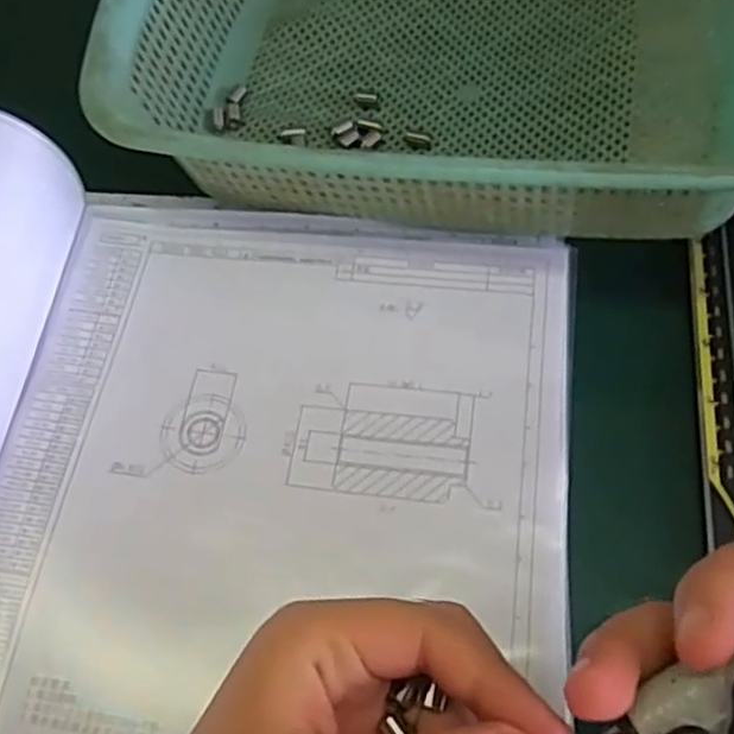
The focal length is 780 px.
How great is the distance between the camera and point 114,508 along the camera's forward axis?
294 mm

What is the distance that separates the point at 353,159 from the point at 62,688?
20.8 centimetres

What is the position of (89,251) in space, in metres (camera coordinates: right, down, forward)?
(-0.123, -0.052, 0.347)

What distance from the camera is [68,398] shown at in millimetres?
315

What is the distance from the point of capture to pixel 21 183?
1.002ft

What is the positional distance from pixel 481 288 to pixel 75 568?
190mm

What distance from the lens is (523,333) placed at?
1.029ft

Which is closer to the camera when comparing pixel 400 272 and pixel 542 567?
pixel 542 567

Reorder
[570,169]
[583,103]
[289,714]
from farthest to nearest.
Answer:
[583,103], [570,169], [289,714]

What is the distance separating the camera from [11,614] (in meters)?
0.28

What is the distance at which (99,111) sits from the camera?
309 millimetres

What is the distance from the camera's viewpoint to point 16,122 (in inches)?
12.21

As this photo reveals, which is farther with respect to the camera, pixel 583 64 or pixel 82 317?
pixel 583 64

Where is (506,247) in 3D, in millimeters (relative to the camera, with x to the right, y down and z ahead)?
(59, -50, 331)

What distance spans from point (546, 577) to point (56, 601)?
17.3cm

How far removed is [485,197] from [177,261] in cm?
13.6

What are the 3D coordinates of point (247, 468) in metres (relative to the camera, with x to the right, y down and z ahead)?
(-0.046, 0.039, 0.300)

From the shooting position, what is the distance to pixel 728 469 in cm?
29.5

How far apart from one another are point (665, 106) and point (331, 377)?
7.70 inches

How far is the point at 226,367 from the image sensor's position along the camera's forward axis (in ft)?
1.05

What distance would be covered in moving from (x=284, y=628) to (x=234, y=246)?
184mm

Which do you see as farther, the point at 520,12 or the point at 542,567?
the point at 520,12

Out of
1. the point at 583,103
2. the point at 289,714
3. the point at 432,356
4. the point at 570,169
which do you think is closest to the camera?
the point at 289,714
